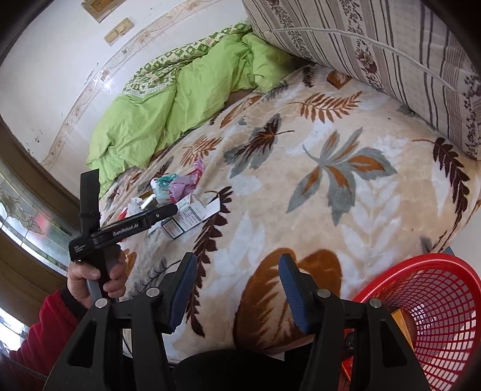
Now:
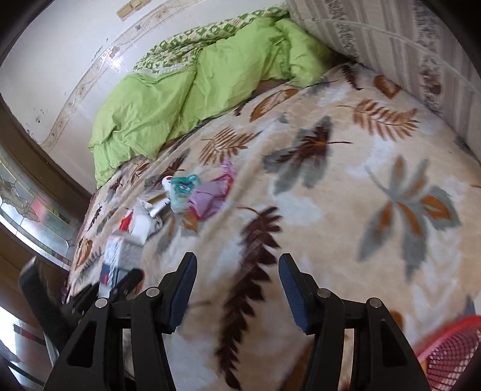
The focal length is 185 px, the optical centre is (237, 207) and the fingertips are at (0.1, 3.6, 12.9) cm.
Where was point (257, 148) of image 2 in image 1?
[220, 147]
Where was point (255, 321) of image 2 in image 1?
[210, 267]
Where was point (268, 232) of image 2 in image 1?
[223, 204]
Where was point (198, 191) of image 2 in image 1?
[174, 182]
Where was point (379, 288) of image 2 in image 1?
[307, 230]
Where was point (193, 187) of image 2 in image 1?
[172, 181]
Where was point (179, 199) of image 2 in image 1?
[162, 192]
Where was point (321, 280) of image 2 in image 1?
[257, 229]
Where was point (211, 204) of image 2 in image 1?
[185, 191]
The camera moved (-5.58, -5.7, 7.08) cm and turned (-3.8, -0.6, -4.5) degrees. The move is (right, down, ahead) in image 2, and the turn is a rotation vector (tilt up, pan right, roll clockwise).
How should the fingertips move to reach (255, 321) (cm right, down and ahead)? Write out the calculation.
Match in image 1: (210, 267)
Lens distortion: too large to triangulate
Depth by eye ≈ 16.2 cm
Right of the camera ≈ 1.8 cm
Down from the camera ≈ 11.7 cm
Offset = (right, down, depth) - fingertips = (1.8, 11.7, 16.2) - (0.1, 3.6, 12.9) = (1.7, 8.1, 3.3) cm
Between the fingers? no
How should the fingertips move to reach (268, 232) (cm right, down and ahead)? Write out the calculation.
Match in image 1: (223, 204)
Lens distortion: small
With the camera's turn undone = (223, 204) rotated by (3.8, 0.6, 4.5) degrees = (226, 191)
Parallax in x = 226 - 268 = -42 px
Pixels from centre = 226 - 237 = -11 px
Depth = (focal length * move right - pixels from centre * move ahead) / parallax = (185 * (-5.58) - (-11) * 7.08) / (-42) = (-1032.3 - (-77.88)) / (-42) = -954.42 / (-42) = 22.7 cm
Right of the camera ≈ 3.9 cm
Down from the camera ≈ 3.2 cm
Offset = (right, down, depth) - fingertips = (3.9, 3.2, 22.7) - (0.1, 3.6, 12.9) = (3.8, -0.4, 9.8) cm
Between the fingers? no
